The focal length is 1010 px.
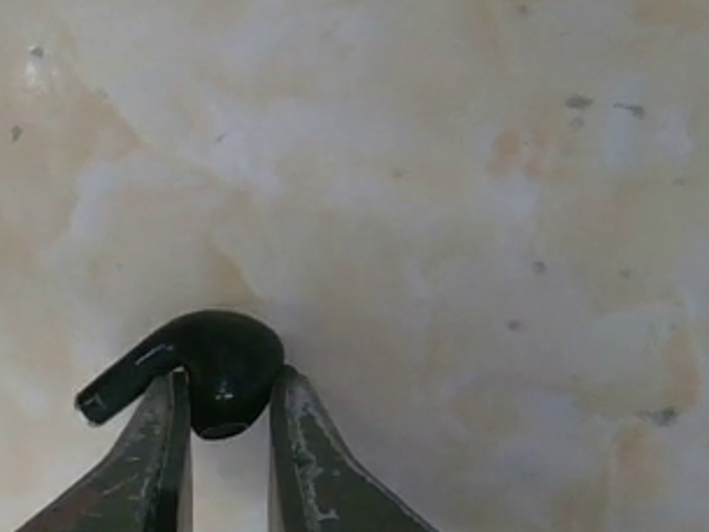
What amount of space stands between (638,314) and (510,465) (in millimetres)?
32

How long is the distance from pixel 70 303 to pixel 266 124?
0.043 meters

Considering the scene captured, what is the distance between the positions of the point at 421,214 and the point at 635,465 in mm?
55

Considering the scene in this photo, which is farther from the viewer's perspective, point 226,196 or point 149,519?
point 226,196

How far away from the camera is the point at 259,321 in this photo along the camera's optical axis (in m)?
0.154

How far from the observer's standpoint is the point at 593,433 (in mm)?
163

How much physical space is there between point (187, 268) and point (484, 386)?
50 mm

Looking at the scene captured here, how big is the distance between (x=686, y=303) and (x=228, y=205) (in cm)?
7.0

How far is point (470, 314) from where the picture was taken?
15.6cm

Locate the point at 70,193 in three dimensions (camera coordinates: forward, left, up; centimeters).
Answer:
(14.9, 4.3, 1.1)

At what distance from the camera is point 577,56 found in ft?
0.461

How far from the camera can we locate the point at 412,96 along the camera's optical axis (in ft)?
0.470

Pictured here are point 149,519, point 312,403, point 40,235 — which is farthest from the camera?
point 40,235

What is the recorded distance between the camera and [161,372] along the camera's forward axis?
15.4 centimetres

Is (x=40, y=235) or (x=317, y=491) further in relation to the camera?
(x=40, y=235)

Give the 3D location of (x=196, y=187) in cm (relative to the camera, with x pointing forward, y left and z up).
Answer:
(14.9, 2.4, 1.2)

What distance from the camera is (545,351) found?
0.158 m

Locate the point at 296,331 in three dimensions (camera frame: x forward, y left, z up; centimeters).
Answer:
(15.7, 0.9, -1.0)

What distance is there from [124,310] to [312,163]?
0.039 m

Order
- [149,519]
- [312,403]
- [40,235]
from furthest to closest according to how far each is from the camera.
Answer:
[40,235] → [312,403] → [149,519]

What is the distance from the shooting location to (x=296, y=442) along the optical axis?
0.115m

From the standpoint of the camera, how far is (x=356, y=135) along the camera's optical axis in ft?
0.477

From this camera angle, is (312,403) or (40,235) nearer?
(312,403)
